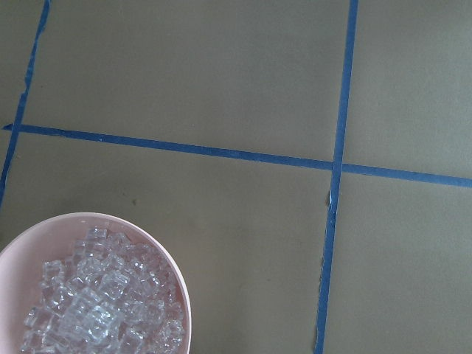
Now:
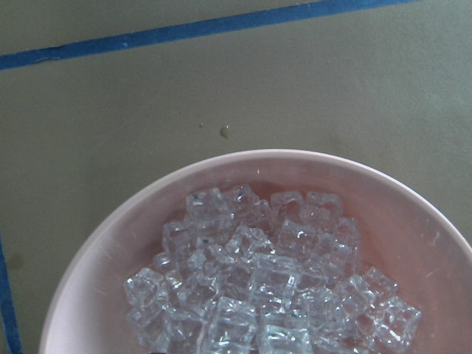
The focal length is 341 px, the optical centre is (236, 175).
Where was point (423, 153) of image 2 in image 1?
[242, 248]
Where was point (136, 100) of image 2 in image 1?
[95, 170]
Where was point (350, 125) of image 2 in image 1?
[204, 219]
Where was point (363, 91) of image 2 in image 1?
[217, 202]
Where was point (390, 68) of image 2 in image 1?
[236, 194]
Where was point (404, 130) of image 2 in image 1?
[234, 232]
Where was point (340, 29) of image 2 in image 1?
[215, 165]
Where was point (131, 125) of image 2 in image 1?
[88, 182]
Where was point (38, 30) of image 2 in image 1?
[60, 119]
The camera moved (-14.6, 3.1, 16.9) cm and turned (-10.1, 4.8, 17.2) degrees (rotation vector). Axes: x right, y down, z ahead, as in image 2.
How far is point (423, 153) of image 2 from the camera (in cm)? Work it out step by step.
Same point in image 1: (242, 248)
Lens distortion: small
With the camera's turn undone = (242, 248) rotated by (10.1, -4.8, -17.2) degrees = (226, 187)
Shift in x = 226 - 423 = -197 px
Pixels from centre = 226 - 236 = -10 px
Depth = (focal length · move right - pixels from centre · move ahead) / shift = (341 · (-14.6) - (-10) · 16.9) / (-197) = (-4978.6 - (-169)) / (-197) = -4809.6 / (-197) = 24.4 cm
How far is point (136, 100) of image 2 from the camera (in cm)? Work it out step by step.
Same point in image 1: (95, 170)
Lens distortion: small
With the camera's turn undone = (95, 170) rotated by (10.1, -4.8, -17.2) degrees = (55, 157)
Shift in x = 55 - 136 = -81 px
Pixels from centre = 55 - 236 = -181 px
Depth = (focal length · move right - pixels from centre · move ahead) / shift = (341 · (-14.6) - (-181) · 16.9) / (-81) = (-4978.6 - (-3058.9)) / (-81) = -1919.7 / (-81) = 23.7 cm
